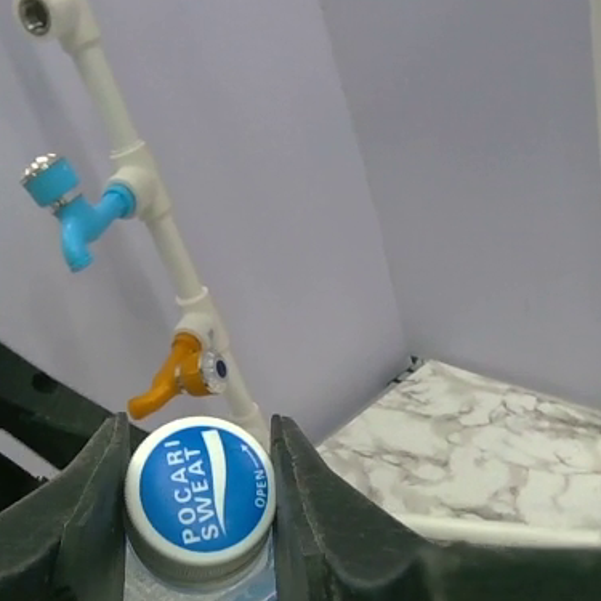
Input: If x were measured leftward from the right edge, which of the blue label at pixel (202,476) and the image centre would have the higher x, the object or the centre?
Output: the object
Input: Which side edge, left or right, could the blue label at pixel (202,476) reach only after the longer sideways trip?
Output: right
